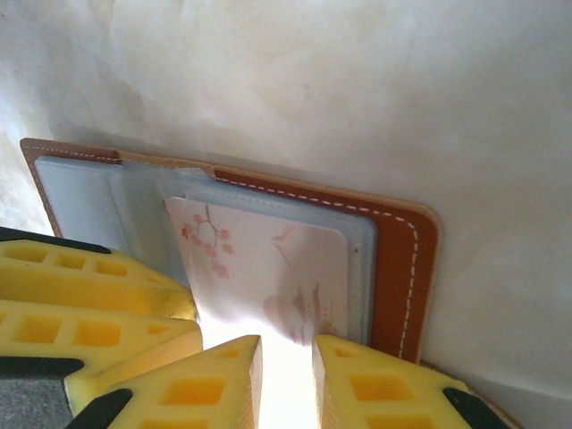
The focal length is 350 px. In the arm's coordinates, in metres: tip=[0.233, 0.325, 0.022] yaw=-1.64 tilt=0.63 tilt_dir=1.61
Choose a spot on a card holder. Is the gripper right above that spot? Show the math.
Card holder: at (404, 249)
Spot straight below the gripper: (298, 339)
Gap right in the picture ~ 0.022 m
Gap up in the picture ~ 0.036 m
Picture right, in the arm's axes = (cos(yaw), sin(yaw)) = (cos(-1.64), sin(-1.64)) = (-0.069, -0.998)
Picture up, in the arm's axes = (-sin(yaw), cos(yaw)) = (0.998, -0.069)
Move = gap right * picture right + gap up * picture up = 0.022 * (-0.069, -0.998) + 0.036 * (0.998, -0.069) = (0.034, -0.024) m
Target = tip + move = (0.233, 0.325) + (0.034, -0.024) = (0.267, 0.301) m
Distance to move = sqrt(0.034**2 + (-0.024)**2) = 0.042 m
Lined up (within 0.02 m)? 0.042 >= 0.02, so no
